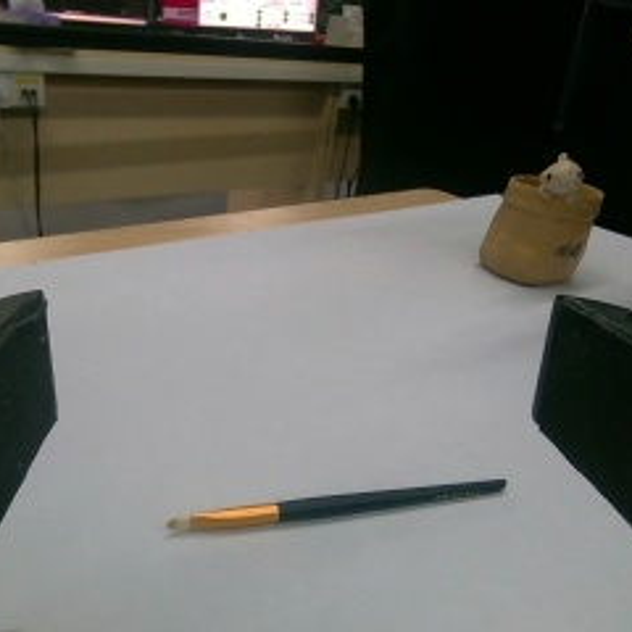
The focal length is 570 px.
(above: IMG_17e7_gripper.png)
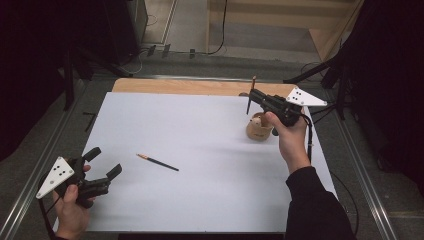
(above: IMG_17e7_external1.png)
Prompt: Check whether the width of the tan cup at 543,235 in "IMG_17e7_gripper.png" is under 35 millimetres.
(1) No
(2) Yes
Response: (1)

